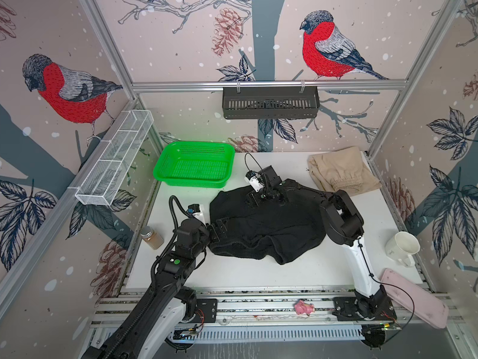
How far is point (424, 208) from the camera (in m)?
0.871
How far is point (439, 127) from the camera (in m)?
0.781
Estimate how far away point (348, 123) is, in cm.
113.2
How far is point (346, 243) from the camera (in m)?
0.591
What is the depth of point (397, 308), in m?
0.756
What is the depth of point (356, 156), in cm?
115.0
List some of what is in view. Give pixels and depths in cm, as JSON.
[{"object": "pink cloth", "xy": [426, 309], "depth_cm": 71.3}, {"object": "aluminium base rail", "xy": [298, 314], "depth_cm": 73.8}, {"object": "pink toy figure", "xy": [301, 307], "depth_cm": 72.4}, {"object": "white mug", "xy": [400, 247], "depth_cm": 78.0}]
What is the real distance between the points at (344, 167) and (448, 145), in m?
0.440
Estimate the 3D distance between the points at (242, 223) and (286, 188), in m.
0.287
